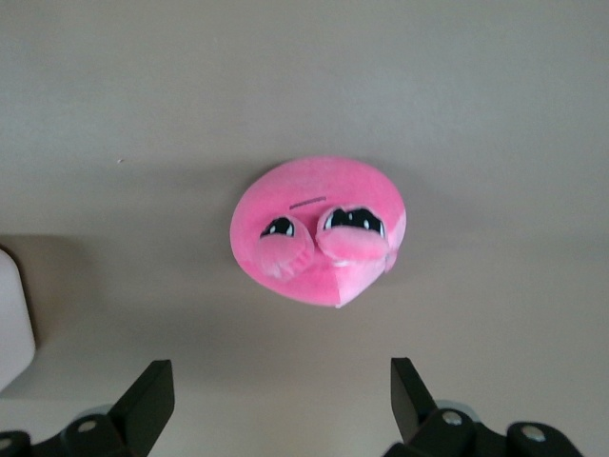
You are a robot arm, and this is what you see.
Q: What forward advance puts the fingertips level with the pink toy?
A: ~139 millimeters
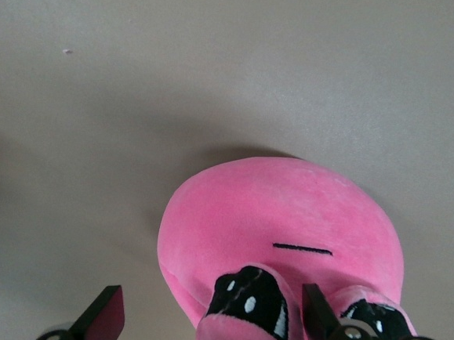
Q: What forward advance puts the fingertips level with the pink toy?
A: ~42 millimeters
